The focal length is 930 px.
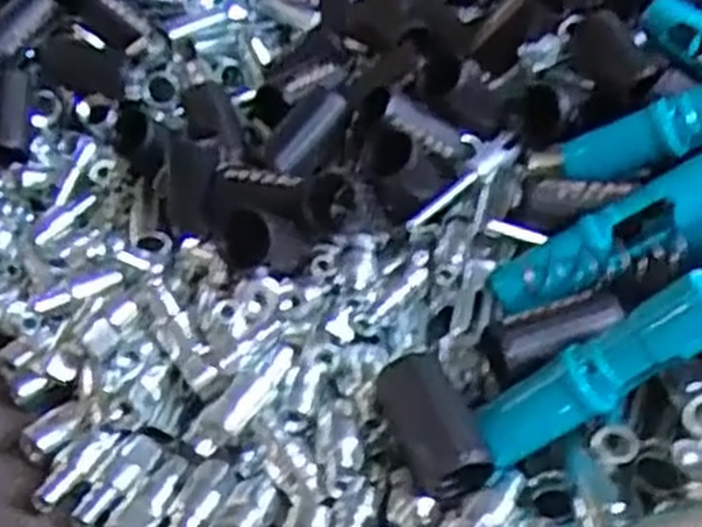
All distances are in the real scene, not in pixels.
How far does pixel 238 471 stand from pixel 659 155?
0.890 feet

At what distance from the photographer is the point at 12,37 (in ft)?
2.15

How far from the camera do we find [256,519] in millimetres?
410

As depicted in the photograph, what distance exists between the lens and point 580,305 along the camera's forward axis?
441mm

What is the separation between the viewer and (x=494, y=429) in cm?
42.3

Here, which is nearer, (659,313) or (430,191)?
(659,313)

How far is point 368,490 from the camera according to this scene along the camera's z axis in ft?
1.39

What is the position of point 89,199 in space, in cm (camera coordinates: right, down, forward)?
(-17.6, -4.3, 61.7)

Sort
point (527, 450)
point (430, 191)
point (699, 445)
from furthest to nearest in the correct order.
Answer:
point (430, 191) → point (527, 450) → point (699, 445)

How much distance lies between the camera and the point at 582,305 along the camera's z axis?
0.44 m

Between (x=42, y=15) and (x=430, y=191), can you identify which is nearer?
(x=430, y=191)

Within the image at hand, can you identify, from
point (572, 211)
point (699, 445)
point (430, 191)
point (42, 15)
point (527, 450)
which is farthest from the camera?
point (42, 15)

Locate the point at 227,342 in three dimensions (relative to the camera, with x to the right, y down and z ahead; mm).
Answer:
(-63, 40, 468)

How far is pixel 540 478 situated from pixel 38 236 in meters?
0.34

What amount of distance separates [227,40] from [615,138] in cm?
33.4

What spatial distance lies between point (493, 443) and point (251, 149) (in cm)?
27.5

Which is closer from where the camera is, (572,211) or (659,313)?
(659,313)

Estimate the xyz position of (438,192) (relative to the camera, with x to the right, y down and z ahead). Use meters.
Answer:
(0.051, -0.041, 0.544)

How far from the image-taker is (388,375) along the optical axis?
0.43 meters

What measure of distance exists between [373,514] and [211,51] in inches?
16.19

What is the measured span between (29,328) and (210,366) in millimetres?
125

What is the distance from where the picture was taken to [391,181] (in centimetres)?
54.1

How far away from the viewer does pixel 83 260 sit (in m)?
0.55
